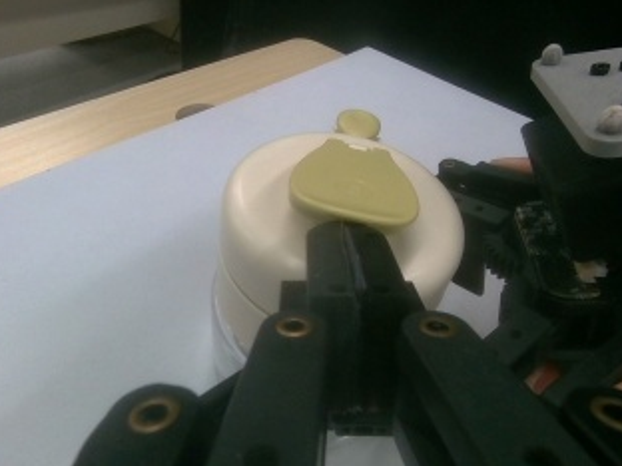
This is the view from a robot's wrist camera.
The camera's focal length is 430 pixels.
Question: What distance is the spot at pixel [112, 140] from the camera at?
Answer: 36.1 cm.

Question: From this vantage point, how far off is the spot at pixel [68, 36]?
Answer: 138.7 cm.

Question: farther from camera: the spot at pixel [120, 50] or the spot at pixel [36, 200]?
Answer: The spot at pixel [120, 50].

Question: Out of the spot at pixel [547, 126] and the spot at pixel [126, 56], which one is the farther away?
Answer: The spot at pixel [126, 56].

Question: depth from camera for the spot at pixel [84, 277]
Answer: 23.4 cm.

